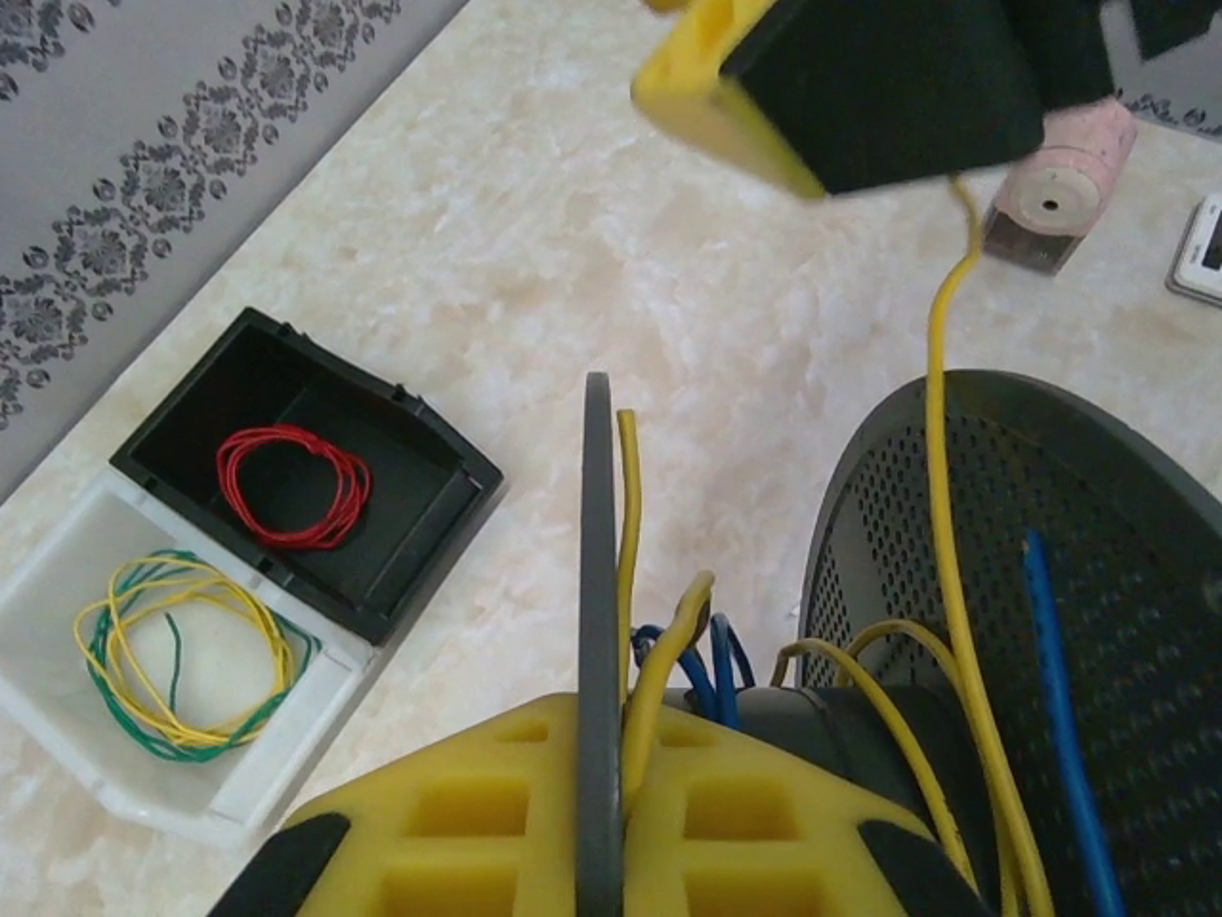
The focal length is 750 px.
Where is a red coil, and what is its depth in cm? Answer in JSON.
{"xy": [354, 482], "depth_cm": 46.9}
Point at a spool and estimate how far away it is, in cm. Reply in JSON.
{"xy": [1054, 195], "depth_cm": 43.1}
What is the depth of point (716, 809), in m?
0.07
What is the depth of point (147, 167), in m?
0.49
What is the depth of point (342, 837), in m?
0.06
